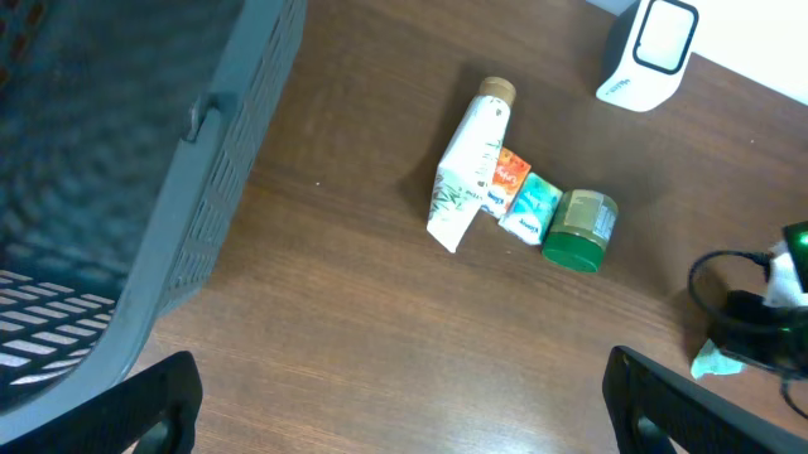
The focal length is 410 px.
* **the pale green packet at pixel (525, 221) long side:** 7.5 cm.
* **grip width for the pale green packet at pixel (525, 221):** 4.9 cm.
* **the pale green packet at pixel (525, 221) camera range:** 48.8 cm.
